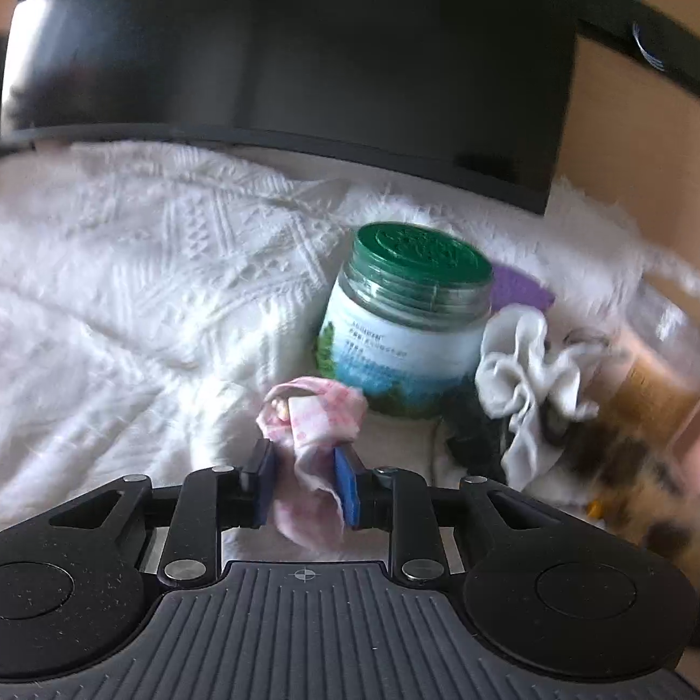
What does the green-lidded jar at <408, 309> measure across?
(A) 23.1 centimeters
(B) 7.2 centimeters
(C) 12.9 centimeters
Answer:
B
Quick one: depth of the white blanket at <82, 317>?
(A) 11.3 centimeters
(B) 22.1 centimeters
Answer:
B
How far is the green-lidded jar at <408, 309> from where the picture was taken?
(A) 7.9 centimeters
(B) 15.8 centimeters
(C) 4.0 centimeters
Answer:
B
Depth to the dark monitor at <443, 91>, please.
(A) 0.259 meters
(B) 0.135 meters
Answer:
A
